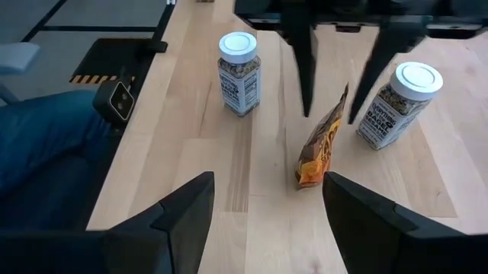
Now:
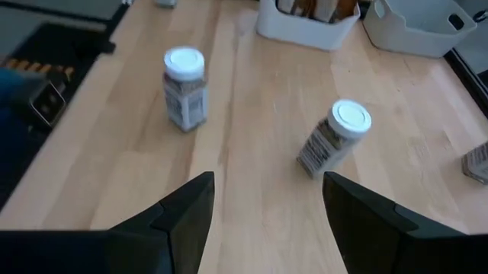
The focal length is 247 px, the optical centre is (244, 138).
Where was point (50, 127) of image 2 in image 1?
[125, 122]
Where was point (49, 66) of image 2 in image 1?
[107, 77]
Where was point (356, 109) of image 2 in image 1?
[423, 69]
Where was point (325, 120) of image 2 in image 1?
[388, 86]
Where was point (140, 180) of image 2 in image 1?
[206, 162]
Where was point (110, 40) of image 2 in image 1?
[162, 40]
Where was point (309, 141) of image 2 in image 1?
[370, 110]
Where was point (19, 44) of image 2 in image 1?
[81, 61]
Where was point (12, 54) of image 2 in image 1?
[76, 72]
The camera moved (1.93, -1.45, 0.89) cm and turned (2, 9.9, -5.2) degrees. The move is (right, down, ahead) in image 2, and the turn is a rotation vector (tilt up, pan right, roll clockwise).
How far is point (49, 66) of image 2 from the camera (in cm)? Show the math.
In image 1: (107, 77)
Lens distortion: small
Corrected for the turn = (107, 77) rotated by (-2, -9.9, 5.2) degrees = (53, 64)
Disparity in x = 53 - 49 = 4 px, too small to triangulate
Estimated depth ≈ 148.4 cm
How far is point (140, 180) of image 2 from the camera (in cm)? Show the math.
In image 1: (206, 162)
Lens distortion: small
Corrected for the turn = (206, 162) rotated by (-2, -9.9, 5.2) degrees = (158, 166)
Disparity in x = 158 - 140 = 18 px
Pixels from centre = 158 - 244 = -86 px
Depth = (focal length * move right - pixels from centre * move ahead) / disparity = (247 * 1.93 - (-86) * 0.89) / 18 = (476.71 - (-76.54)) / 18 = 553.25 / 18 = 30.7 cm
